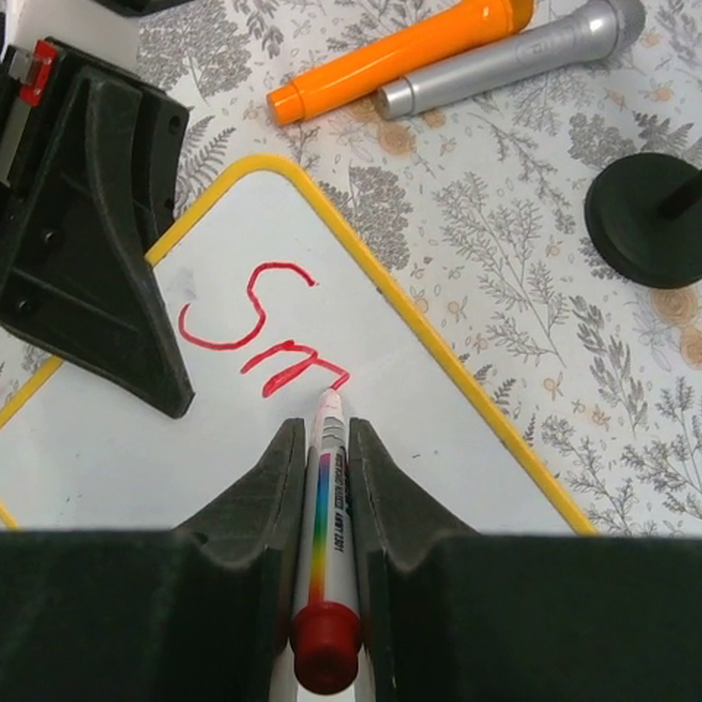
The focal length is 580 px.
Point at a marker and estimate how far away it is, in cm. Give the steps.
Pixel: (476, 22)
Edges: (393, 35), (408, 72)
Span in the image = sqrt((408 - 393)^2 + (72 - 35)^2) = 40 px
Actual span ≈ 3.0 cm
Distance = focal length * actual span / span in the image = 580 * 3.0 / 40 = 43.5 cm
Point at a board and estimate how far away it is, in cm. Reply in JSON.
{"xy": [76, 454], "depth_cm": 24.0}
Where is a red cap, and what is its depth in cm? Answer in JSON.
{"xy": [326, 628], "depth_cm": 7.8}
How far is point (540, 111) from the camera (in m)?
0.478
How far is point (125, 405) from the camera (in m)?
0.230
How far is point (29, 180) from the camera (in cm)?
19.3
